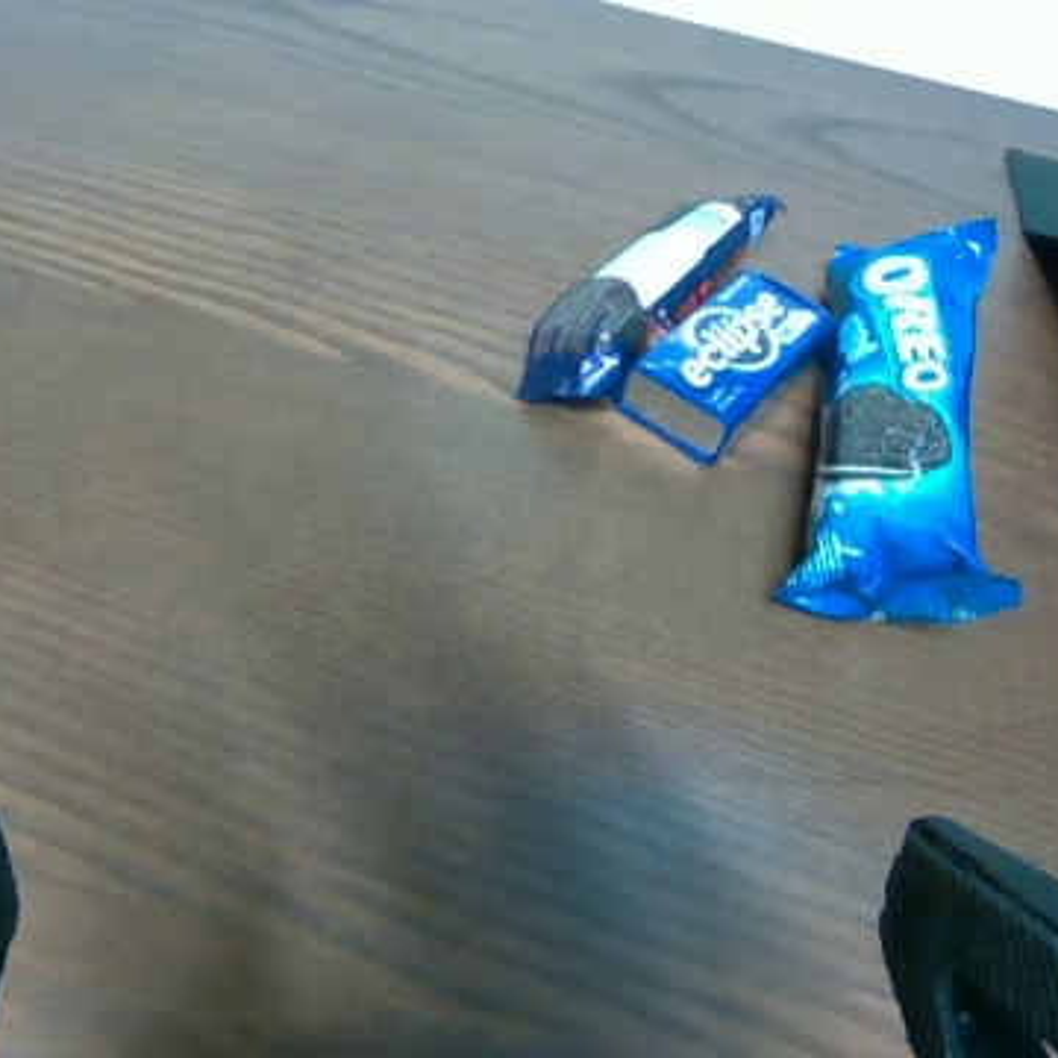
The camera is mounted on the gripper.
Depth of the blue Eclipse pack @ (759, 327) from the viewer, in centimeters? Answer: 31.7
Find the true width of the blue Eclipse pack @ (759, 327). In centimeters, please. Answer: 3.5
